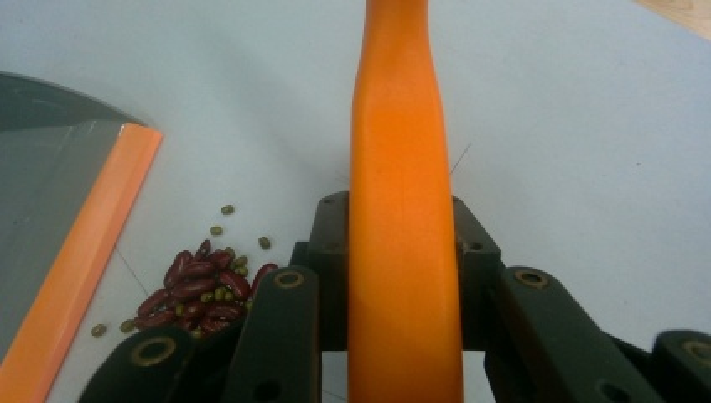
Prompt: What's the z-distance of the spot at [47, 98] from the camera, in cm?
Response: ~18.4 cm.

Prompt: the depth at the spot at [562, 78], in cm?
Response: ~19.2 cm.

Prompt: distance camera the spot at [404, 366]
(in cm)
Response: ~6.8 cm.

